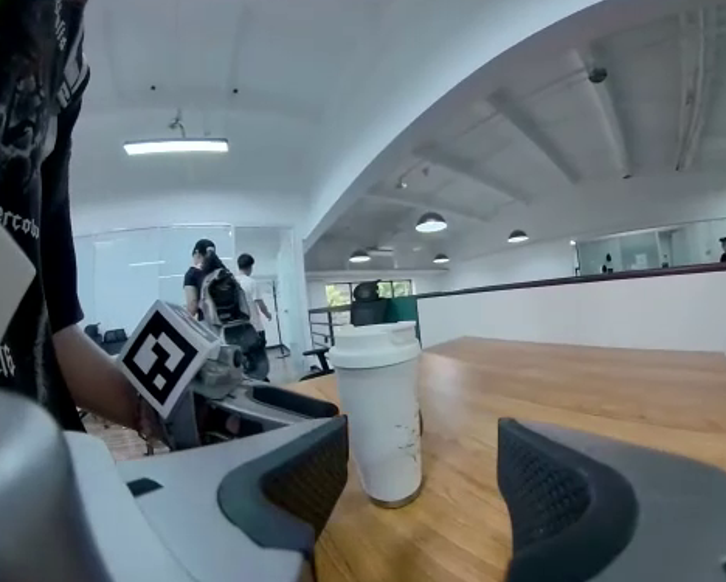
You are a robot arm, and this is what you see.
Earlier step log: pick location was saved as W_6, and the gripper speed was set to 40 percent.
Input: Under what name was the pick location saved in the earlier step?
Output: The pick location was saved as W_6.
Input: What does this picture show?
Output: A gripper's two dark jaws are open near a white lidded cup on a wooden table, in a bright indoor space with people in the background.
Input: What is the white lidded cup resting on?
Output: The white lidded cup is on the wooden table.
Input: Pick the nearer of point (x=411, y=100) and the cup near (x=379, y=413). Use a full sentence.
Output: When point (x=411, y=100) and the cup near (x=379, y=413) are compared by distance to the camera, the closer is the cup near (x=379, y=413).
